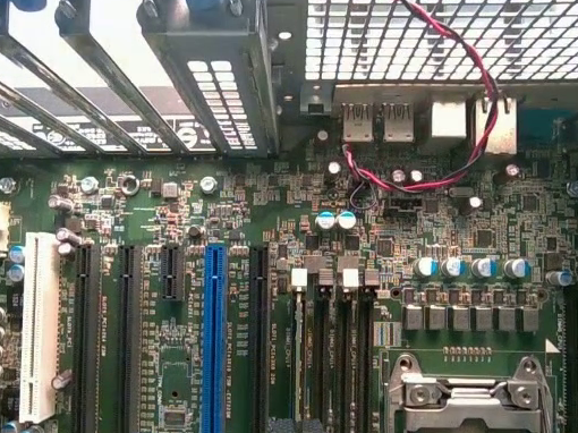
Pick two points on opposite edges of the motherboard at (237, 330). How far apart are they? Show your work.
True span ≈ 26.7 cm
Edge pixels: (3, 334), (565, 325)
Span in the image = √((565 - 3)² + (334 - 325)²) = 562 px
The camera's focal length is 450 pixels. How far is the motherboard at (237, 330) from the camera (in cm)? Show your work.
Depth = focal length × true span / span in the image = 450 × 26.7 / 562 = 21.4 cm
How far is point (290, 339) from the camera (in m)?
0.209
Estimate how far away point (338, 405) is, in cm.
20.6
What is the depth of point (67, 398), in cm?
21.3
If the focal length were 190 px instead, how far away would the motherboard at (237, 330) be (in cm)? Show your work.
Depth = focal length × true span / span in the image = 190 × 26.7 / 562 = 9.0 cm
